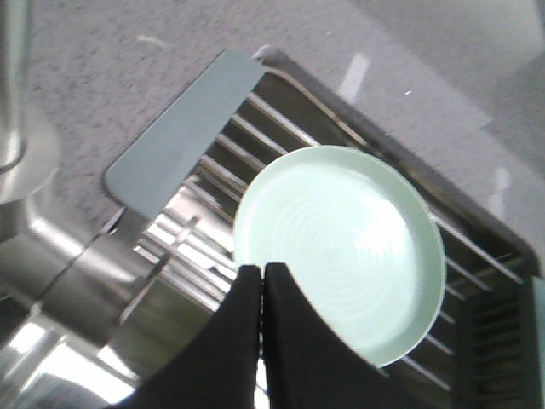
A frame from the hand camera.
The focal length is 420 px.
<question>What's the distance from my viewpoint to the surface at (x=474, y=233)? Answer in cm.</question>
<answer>The camera sees the surface at (x=474, y=233) at a depth of 44.0 cm.</answer>
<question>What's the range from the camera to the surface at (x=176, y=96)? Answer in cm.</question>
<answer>The camera is separated from the surface at (x=176, y=96) by 30.2 cm.</answer>
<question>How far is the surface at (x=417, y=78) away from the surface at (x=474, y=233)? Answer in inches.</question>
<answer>The vector from the surface at (x=417, y=78) to the surface at (x=474, y=233) has a length of 7.7 in.</answer>
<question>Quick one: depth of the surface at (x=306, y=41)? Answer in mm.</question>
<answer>The distance from the camera to the surface at (x=306, y=41) is 435 mm.</answer>
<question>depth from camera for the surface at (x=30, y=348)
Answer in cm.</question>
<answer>The surface at (x=30, y=348) lies at roughly 21.3 cm from the camera.</answer>
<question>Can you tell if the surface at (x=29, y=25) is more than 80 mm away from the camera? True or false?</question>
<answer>True.</answer>
